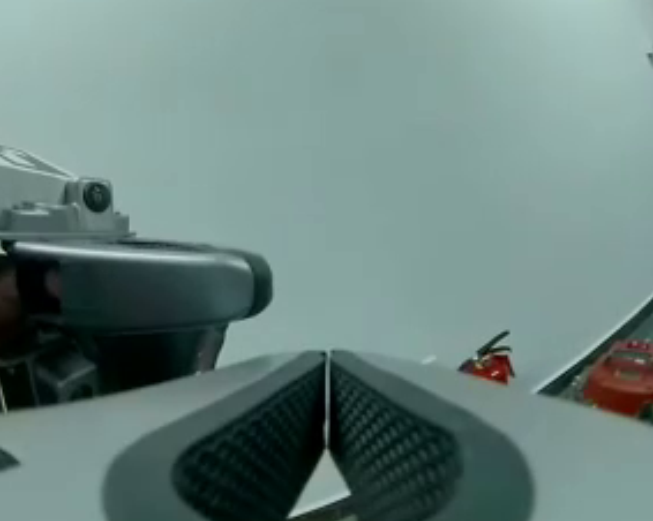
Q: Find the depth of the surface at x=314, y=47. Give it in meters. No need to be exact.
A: ~0.77 m.
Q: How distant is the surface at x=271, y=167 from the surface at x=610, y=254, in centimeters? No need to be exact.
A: ~141 cm.
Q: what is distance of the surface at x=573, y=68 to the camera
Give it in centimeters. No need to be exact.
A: ~103 cm.
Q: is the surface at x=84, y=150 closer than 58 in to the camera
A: Yes.
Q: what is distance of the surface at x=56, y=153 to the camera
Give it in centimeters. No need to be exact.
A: ~66 cm.
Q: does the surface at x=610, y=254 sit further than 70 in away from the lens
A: No.
